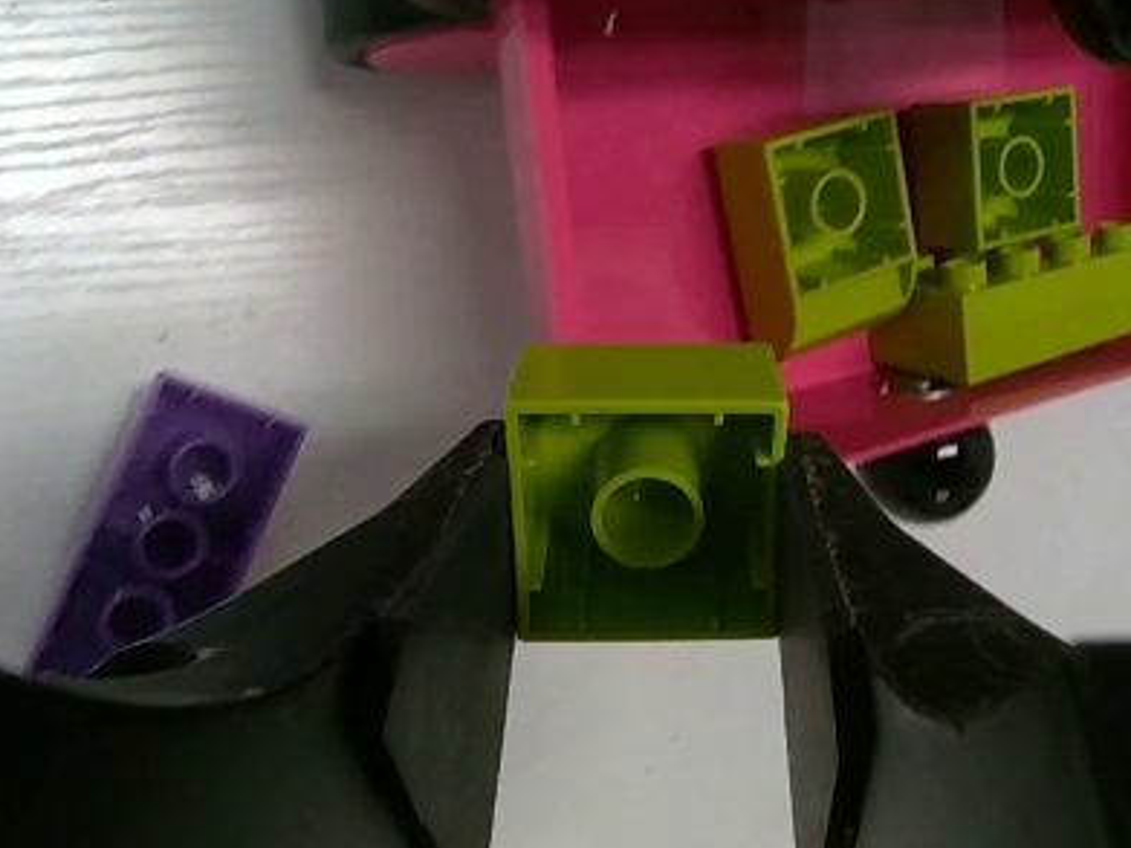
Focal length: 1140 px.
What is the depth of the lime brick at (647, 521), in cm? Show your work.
Actual span ≈ 3.5 cm
Edge pixels: (647, 348), (647, 638)
Span in the image = 638 - 348 = 290 px
Depth = focal length · actual span / span in the image = 1140 · 3.5 / 290 = 13.8 cm
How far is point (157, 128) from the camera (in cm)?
24.4
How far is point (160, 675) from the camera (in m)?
0.069
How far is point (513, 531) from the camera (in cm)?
13.2
